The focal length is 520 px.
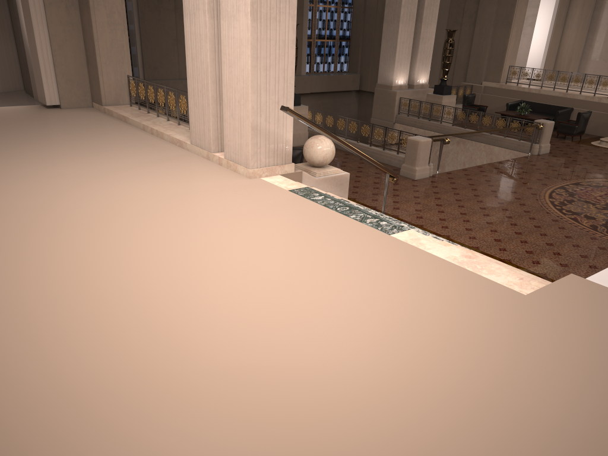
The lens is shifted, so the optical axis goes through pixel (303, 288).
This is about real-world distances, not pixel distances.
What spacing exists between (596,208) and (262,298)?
8307 millimetres

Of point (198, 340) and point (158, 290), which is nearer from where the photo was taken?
point (198, 340)

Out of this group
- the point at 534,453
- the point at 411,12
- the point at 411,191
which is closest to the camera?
the point at 534,453

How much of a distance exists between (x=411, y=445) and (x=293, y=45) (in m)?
5.62

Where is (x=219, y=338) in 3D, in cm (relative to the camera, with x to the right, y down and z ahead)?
(-58, 34, 359)

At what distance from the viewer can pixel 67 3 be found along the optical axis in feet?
34.5

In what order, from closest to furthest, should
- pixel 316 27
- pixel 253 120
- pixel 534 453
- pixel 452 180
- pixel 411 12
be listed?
1. pixel 534 453
2. pixel 253 120
3. pixel 452 180
4. pixel 411 12
5. pixel 316 27

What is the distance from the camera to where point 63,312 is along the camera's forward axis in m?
3.81

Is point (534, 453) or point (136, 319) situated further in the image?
point (136, 319)

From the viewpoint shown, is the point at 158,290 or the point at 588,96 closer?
the point at 158,290

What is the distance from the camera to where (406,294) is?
428 cm

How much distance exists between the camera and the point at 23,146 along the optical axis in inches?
319

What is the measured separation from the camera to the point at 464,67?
19976 mm

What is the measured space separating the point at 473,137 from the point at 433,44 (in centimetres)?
437

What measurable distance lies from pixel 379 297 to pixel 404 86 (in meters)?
14.7

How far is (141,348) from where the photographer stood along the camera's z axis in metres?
3.45

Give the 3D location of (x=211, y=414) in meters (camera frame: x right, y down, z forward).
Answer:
(-0.51, 0.70, 2.91)

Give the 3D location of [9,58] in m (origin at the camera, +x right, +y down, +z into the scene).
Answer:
(-9.24, -7.20, 16.40)

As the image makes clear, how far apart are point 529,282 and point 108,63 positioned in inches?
383

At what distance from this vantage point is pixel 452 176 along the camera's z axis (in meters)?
11.4

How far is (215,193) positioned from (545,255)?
4.82 metres

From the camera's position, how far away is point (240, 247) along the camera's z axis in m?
5.00

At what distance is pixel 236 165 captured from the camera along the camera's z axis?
23.9 ft
